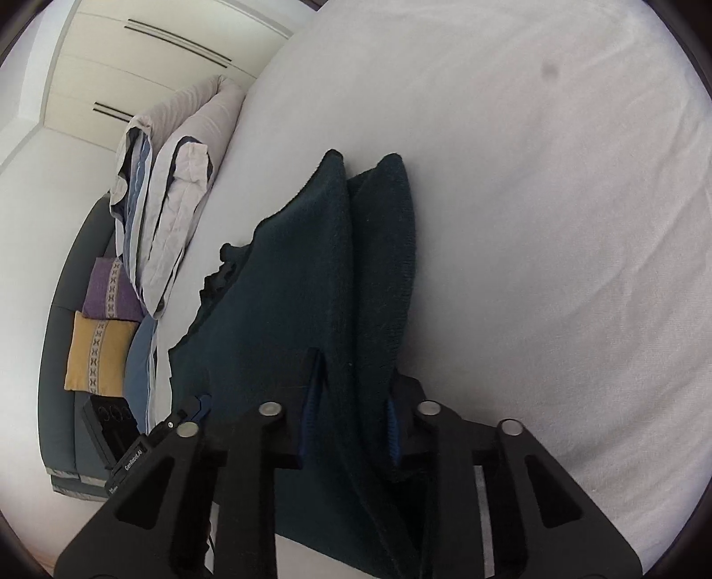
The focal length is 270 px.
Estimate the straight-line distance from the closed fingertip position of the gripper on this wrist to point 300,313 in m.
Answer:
0.049

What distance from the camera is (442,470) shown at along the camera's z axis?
51 millimetres

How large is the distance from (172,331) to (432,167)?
0.673m

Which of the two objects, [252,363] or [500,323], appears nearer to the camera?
[500,323]

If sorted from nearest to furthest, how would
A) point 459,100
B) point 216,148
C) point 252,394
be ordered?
1. point 459,100
2. point 252,394
3. point 216,148

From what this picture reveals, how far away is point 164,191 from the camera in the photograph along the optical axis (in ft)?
1.929

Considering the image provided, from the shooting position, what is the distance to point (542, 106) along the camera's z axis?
0.266ft

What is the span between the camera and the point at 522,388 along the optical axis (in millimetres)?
74

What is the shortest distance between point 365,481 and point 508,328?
8.3cm

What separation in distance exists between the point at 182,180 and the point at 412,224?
26.67 inches

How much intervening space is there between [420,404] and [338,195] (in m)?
0.129

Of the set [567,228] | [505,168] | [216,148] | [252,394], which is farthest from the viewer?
[216,148]

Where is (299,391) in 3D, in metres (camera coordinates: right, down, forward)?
(-0.016, 0.034, 0.085)

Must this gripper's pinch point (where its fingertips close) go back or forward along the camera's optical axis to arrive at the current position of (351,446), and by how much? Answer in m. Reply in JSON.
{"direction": "back", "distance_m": 0.034}

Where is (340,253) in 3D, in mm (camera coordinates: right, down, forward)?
(-4, -17, 143)

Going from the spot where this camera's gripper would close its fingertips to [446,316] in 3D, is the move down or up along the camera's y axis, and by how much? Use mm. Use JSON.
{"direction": "up", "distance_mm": 25}

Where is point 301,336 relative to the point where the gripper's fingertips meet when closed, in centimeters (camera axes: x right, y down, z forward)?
(-2.8, -0.8, 2.9)

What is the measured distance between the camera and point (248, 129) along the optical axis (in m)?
0.526

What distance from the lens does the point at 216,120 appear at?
2.006 ft

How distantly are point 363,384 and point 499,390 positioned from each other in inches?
2.08

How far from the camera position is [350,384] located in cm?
10.7

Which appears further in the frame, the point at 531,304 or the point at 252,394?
the point at 252,394

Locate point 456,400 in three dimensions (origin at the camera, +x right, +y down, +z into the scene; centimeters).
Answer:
(4.0, 4.2, 9.1)

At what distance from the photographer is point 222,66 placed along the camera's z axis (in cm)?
141.9

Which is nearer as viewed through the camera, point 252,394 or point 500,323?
point 500,323

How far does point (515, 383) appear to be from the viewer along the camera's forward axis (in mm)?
76

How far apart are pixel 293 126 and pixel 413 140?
9.02 inches
